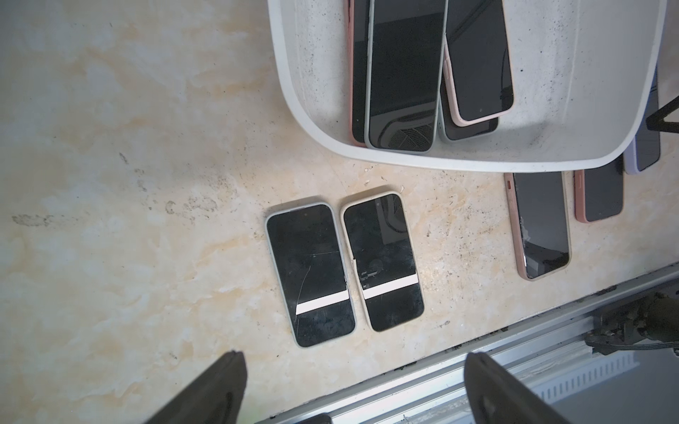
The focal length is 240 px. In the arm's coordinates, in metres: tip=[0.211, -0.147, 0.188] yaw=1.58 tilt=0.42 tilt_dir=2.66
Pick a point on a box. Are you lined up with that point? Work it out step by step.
Box: at (290, 83)
Spot straight below the gripper: (314, 256)
Offset right in the image: about -0.019 m
Offset up in the image: about 0.135 m
Image right, in the arm's axes = (cos(yaw), sin(yaw)) = (cos(1.58), sin(1.58)) = (-0.009, 1.000)
Image up, in the arm's axes = (-sin(yaw), cos(yaw)) = (-1.000, -0.009)
Move = offset right * image right + offset up * image up = -0.019 * (-0.009, 1.000) + 0.135 * (-1.000, -0.009) = (-0.135, -0.020) m
Goal = tip + move = (0.211, -0.147) + (-0.135, -0.020) = (0.076, -0.167) m
Distance to move = sqrt((-0.135)^2 + (-0.020)^2) = 0.136 m
Lined up (within 0.02 m)? 0.136 >= 0.02, so no
